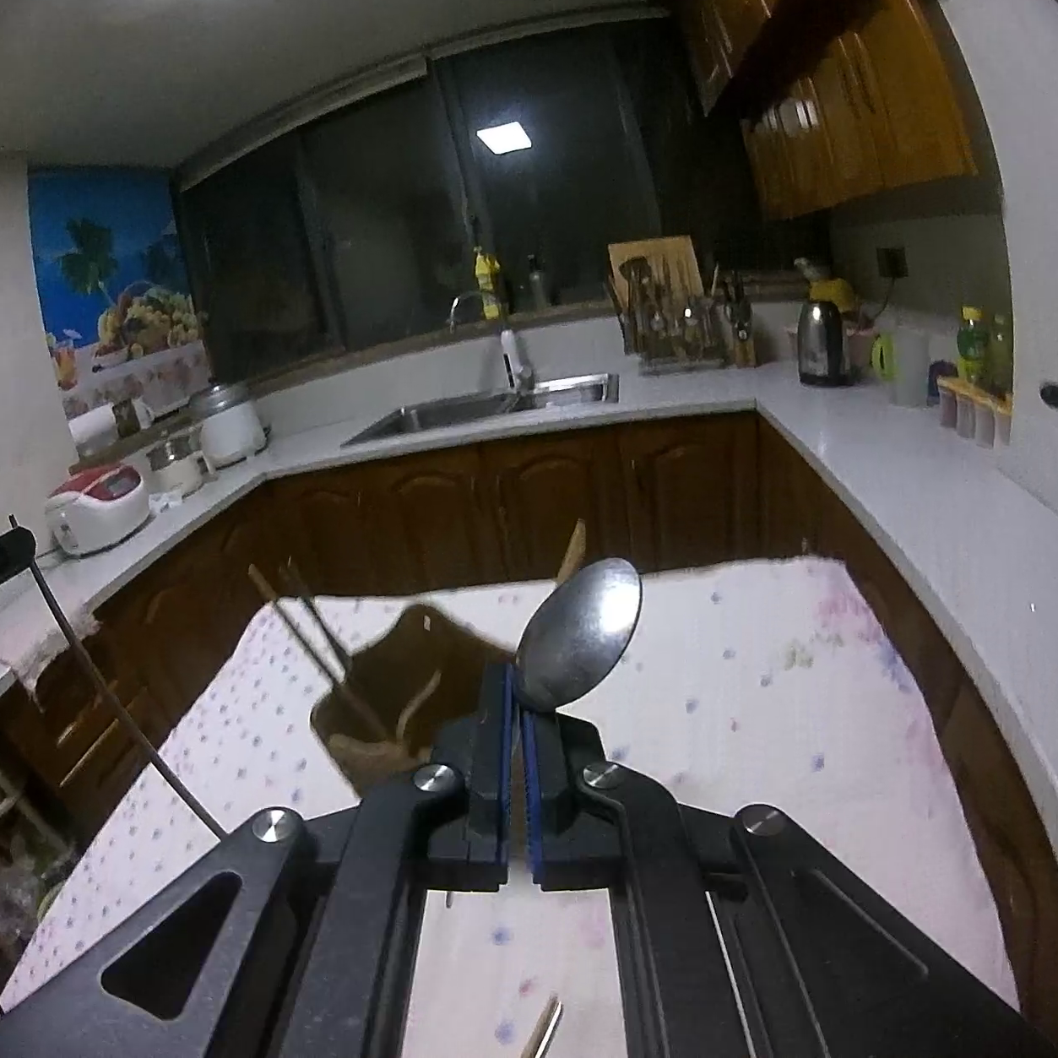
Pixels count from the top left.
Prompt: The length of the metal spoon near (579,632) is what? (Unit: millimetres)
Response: 36 millimetres

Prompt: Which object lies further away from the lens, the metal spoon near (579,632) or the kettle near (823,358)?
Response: The kettle

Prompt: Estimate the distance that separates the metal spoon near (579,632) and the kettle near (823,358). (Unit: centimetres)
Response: 145.7 centimetres

